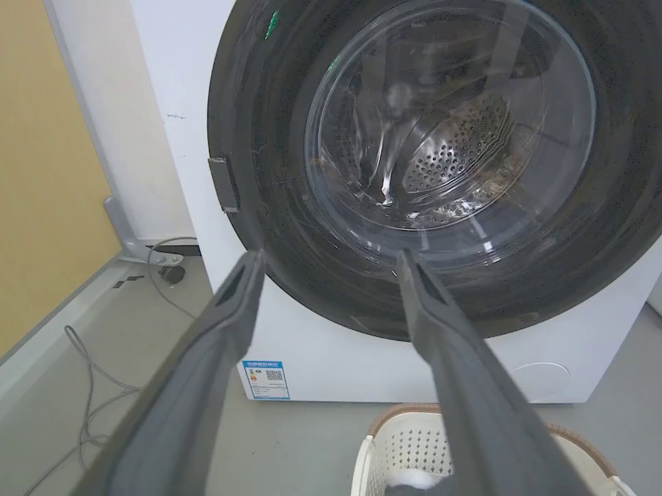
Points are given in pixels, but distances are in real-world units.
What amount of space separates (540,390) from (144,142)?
3.570 feet

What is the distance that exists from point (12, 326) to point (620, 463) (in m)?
1.199

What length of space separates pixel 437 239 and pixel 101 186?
95.0cm

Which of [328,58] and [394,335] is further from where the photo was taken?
[394,335]

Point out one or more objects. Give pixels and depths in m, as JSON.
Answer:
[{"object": "door", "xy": [451, 138], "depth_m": 0.391}]

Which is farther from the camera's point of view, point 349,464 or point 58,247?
point 58,247

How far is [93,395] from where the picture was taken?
2.314 ft

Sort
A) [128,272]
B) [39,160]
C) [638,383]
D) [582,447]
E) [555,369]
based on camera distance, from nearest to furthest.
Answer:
[582,447]
[555,369]
[638,383]
[39,160]
[128,272]

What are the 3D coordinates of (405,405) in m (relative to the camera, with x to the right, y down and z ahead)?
(0.101, 0.215, 0.459)

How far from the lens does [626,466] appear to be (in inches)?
19.82

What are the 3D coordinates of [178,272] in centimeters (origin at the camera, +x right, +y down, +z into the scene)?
(-45.8, 7.5, 101.9)

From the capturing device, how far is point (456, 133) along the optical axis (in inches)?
15.23

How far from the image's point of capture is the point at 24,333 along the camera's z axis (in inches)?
29.59

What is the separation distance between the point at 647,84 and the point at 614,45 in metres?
0.046

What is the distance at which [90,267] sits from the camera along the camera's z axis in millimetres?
929

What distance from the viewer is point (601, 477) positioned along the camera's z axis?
0.373 metres

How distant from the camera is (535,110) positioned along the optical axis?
357 mm

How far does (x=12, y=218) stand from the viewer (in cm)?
71.4
